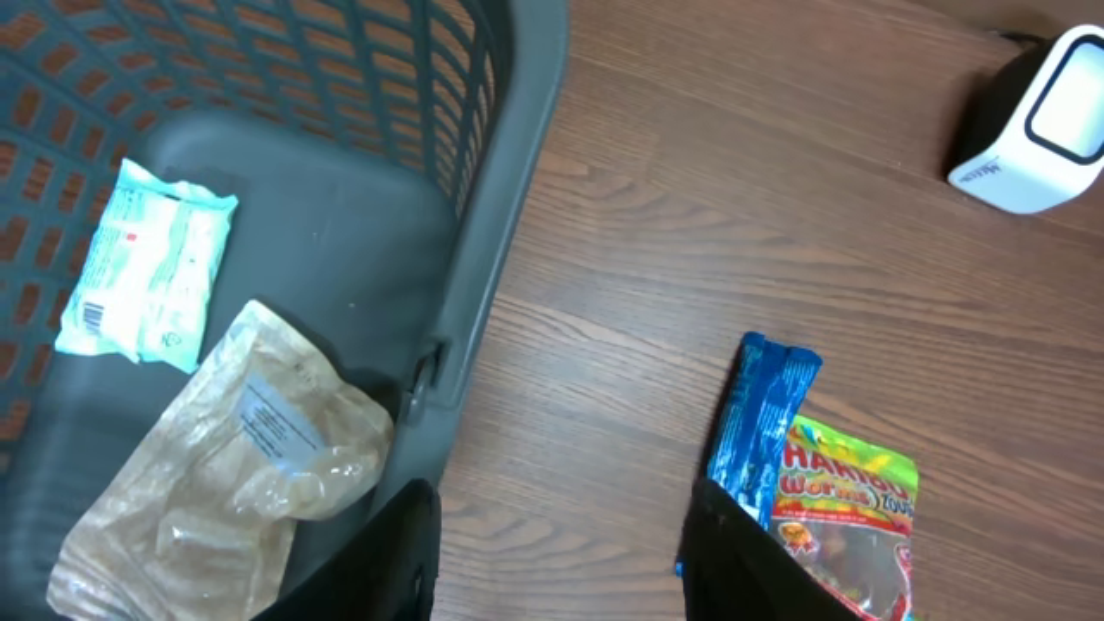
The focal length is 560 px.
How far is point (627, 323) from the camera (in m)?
0.46
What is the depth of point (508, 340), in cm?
44.4
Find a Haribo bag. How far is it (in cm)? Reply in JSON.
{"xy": [849, 516], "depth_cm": 40.9}
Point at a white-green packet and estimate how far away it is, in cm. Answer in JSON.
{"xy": [149, 259], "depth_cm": 36.2}
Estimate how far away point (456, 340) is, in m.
0.16
